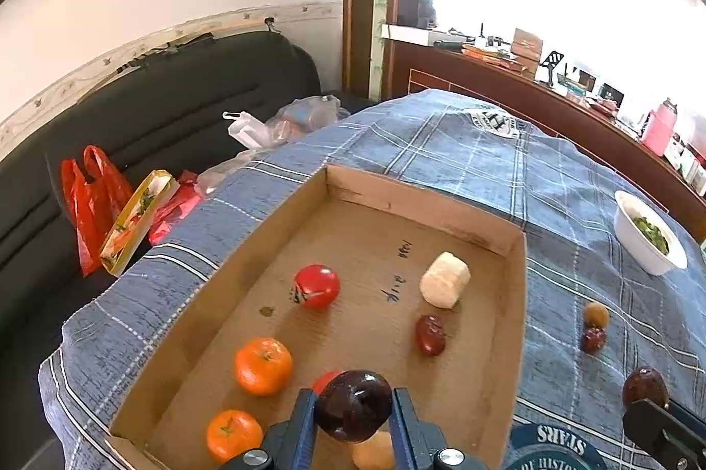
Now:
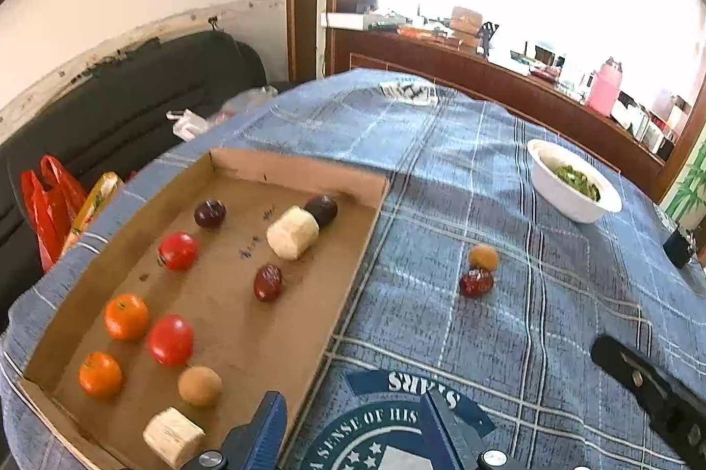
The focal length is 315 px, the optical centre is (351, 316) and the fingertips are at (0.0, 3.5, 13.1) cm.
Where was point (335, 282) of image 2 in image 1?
[486, 335]
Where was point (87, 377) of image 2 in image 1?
[223, 442]
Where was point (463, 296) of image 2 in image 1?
[583, 352]
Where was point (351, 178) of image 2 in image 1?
[483, 221]
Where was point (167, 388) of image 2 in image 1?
[337, 457]
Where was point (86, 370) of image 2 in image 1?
[221, 435]
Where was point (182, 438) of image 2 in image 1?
out of view
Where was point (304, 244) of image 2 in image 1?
[460, 294]
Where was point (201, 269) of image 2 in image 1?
[342, 310]
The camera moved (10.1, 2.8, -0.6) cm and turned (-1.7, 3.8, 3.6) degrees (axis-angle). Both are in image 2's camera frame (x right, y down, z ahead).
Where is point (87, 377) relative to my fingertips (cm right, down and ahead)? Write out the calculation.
Match in image 1: (223, 442)
Lens distortion: too large to triangulate
Depth ≈ 15.2 cm
Right of the camera ≈ -17.6 cm
Down from the camera ≈ 4.0 cm
From the fingertips = (right, down, depth) − fingertips = (-17.6, 4.0, 15.2) − (0.0, 3.5, 13.1) = (-17.6, 0.5, 2.1) cm
Between the fingers? no
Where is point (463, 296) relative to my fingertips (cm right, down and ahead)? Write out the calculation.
Match in image 1: (583, 352)
Lens distortion: too large to triangulate
Depth ≈ 24.3 cm
Right of the camera ≈ 9.0 cm
Down from the camera ≈ -1.6 cm
From the fingertips = (right, down, depth) − fingertips = (9.0, -1.6, 24.3) − (0.0, 3.5, 13.1) = (9.0, -5.1, 11.2) cm
Between the fingers? no
